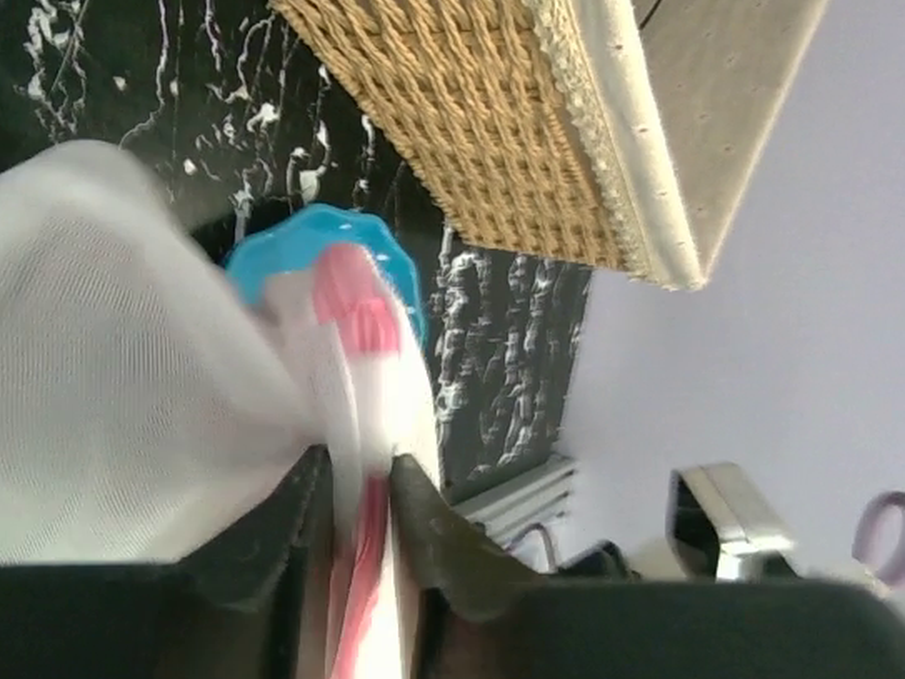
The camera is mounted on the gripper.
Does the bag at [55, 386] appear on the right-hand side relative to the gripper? no
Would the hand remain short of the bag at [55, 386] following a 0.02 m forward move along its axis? yes
